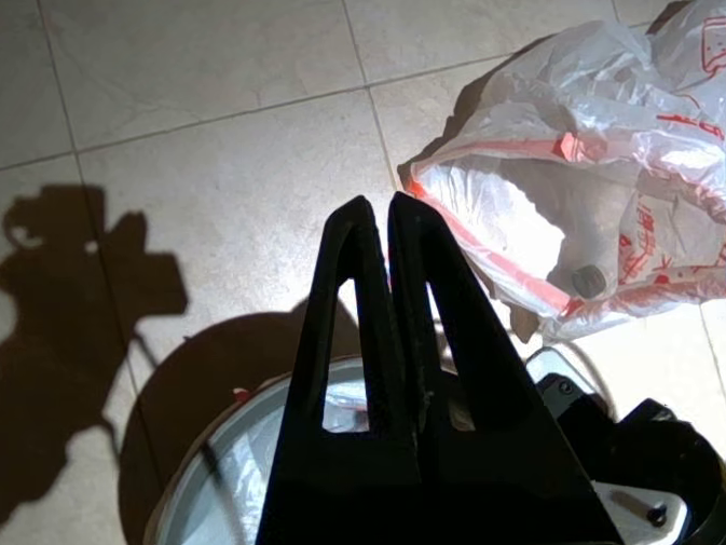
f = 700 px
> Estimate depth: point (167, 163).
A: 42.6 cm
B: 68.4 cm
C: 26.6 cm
B
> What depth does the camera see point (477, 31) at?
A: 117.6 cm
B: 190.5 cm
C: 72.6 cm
C
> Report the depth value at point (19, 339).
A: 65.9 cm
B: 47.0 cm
A
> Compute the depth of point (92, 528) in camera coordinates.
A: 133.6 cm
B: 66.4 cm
B
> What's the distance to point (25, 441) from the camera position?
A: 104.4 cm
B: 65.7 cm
B
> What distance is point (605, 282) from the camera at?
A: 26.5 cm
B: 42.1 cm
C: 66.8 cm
C
